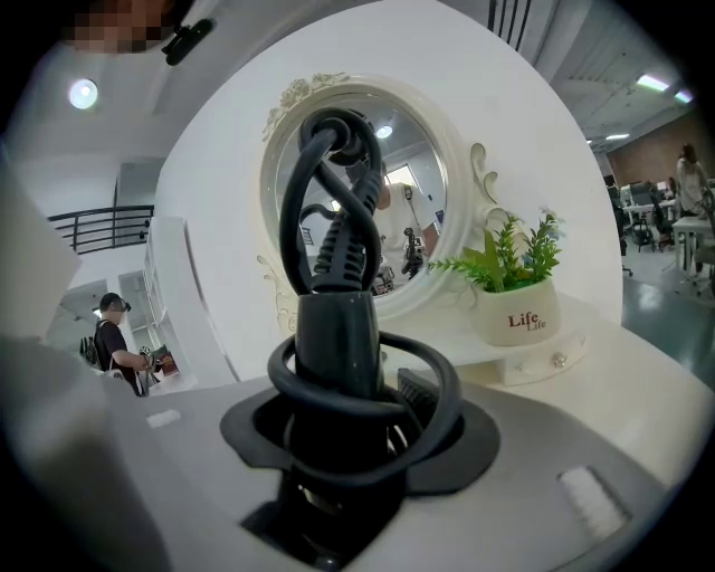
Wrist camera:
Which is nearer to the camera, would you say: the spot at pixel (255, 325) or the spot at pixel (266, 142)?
the spot at pixel (266, 142)

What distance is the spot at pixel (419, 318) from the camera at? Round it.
about 34 centimetres

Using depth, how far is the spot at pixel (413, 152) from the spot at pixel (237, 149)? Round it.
about 64 centimetres

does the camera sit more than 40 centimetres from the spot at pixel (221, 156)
yep

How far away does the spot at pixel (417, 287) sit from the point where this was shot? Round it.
about 32 centimetres

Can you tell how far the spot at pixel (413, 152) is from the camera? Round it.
about 29 centimetres

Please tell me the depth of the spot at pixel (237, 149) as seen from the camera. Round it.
about 45 centimetres

